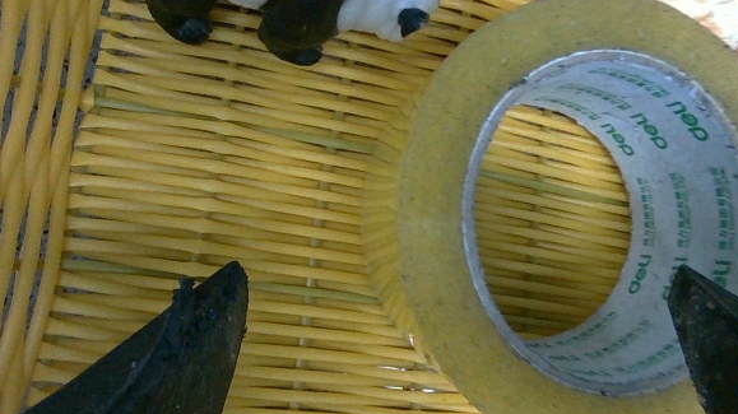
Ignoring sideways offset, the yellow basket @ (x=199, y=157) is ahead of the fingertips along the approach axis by 2.0 inches.
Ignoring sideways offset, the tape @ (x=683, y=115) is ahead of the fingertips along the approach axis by 1.9 inches.
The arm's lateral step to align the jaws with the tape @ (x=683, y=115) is 2.5 inches to the right.
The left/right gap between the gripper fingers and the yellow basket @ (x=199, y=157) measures 2.7 inches to the left.
